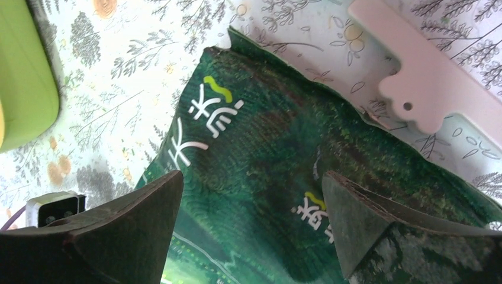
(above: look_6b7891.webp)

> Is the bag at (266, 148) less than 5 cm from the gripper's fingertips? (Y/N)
Y
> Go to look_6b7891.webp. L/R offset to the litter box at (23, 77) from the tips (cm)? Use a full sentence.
Laterally, the litter box at (23, 77) lies away from the gripper tips by 27.6 cm to the left.
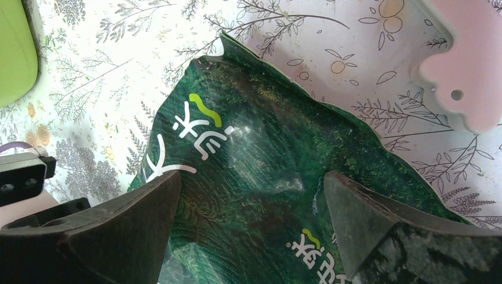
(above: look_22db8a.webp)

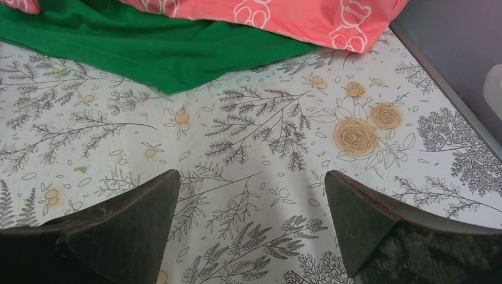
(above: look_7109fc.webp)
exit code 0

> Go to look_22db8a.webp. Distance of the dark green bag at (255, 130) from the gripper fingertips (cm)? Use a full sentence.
The gap between the jaw tips and the dark green bag at (255, 130) is about 2.8 cm.
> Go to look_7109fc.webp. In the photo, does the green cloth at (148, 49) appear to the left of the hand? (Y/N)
Y
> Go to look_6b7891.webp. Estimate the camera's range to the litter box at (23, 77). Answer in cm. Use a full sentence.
The scene depth at the litter box at (23, 77) is 30.5 cm.
